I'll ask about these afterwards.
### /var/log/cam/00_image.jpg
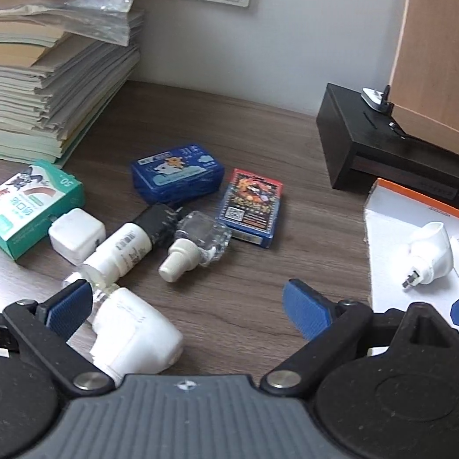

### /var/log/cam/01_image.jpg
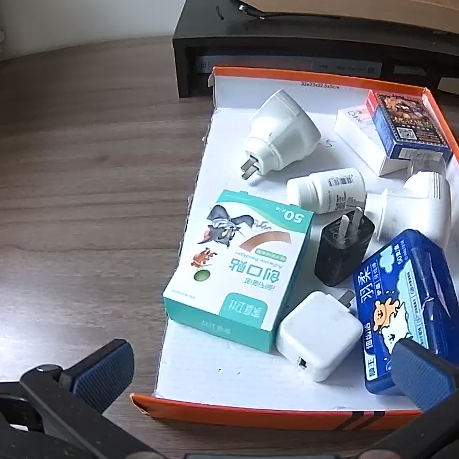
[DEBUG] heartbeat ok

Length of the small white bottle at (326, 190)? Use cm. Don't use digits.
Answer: Six centimetres.
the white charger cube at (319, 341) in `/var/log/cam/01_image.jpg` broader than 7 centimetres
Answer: No.
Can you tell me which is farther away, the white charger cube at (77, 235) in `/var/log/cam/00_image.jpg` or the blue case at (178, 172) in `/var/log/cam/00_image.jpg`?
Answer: The blue case.
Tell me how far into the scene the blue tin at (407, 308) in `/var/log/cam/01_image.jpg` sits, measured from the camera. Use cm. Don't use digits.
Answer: Twenty-one centimetres.
